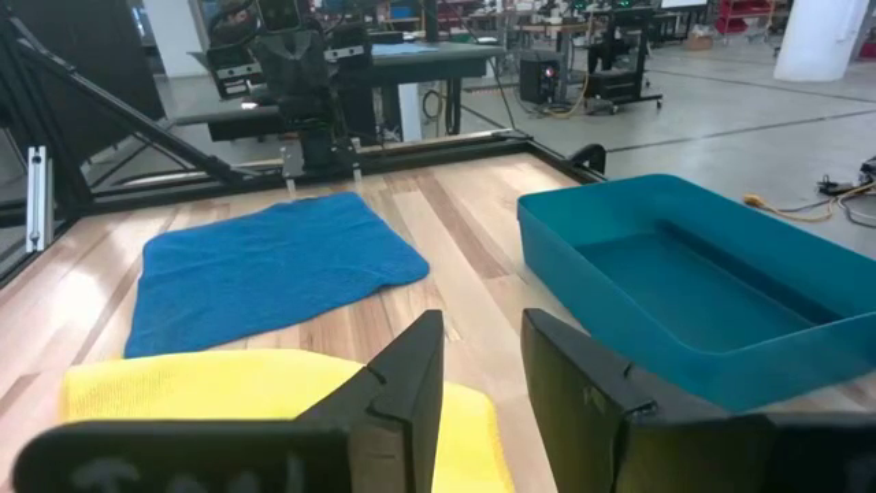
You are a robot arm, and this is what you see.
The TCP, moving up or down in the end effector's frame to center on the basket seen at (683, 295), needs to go 0.127 m down.
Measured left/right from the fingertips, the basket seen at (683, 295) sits 0.214 m right.
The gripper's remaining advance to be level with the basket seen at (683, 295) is 0.270 m.
